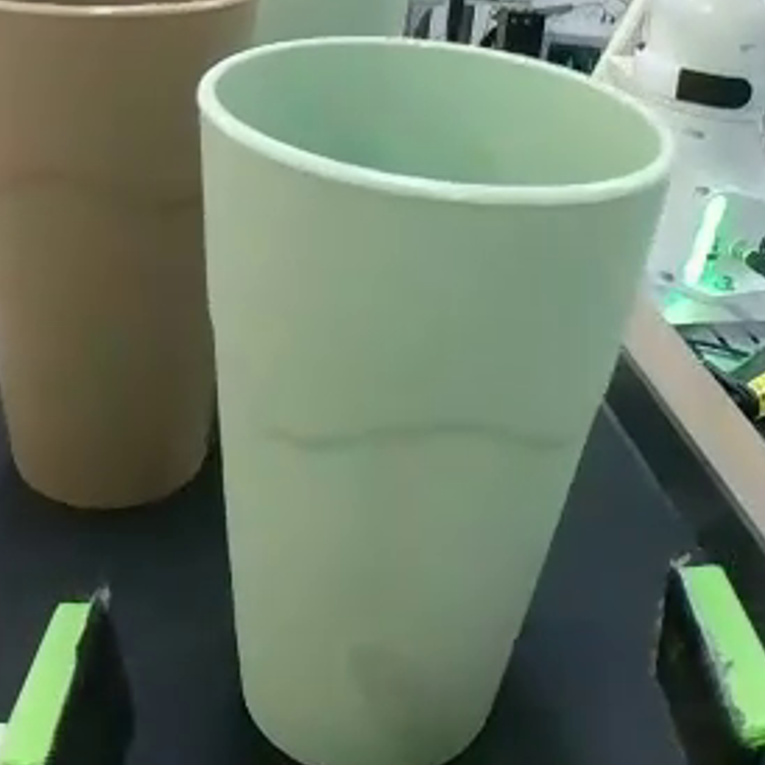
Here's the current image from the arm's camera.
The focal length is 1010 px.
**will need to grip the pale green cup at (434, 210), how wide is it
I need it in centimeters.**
Looks like 7.0 centimetres.

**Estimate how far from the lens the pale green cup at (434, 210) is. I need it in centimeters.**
14.5 centimetres or so.

